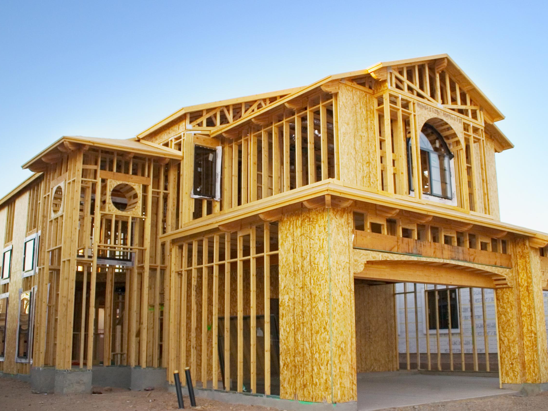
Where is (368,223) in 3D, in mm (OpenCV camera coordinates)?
(2102, 401, 13093)

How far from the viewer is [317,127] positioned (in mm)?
18401

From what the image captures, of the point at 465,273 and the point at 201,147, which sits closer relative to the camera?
the point at 465,273

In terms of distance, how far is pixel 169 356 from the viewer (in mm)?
16716

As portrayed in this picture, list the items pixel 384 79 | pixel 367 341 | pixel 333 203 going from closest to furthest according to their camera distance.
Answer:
pixel 333 203, pixel 384 79, pixel 367 341

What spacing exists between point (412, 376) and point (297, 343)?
11040 millimetres

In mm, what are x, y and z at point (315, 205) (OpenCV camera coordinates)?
(872, -3, 12301)

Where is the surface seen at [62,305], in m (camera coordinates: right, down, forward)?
(-5.90, 2.78, 16.45)

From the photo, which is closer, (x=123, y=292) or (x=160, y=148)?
(x=160, y=148)

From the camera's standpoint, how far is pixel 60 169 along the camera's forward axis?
733 inches

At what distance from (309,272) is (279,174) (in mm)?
5416

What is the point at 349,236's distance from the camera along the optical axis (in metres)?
12.5

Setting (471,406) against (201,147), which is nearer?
(471,406)

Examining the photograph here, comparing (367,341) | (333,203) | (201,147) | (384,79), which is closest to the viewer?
(333,203)

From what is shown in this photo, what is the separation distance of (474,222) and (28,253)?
14797 millimetres

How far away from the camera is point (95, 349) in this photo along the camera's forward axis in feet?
85.5

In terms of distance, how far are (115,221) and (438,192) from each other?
10.5 meters

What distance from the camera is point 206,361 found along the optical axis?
15.0 meters

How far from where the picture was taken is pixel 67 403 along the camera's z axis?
14373 millimetres

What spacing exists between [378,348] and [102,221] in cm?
1148

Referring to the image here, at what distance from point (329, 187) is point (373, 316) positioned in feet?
40.8

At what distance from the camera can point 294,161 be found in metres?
19.7

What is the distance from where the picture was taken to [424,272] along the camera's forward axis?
14618 millimetres
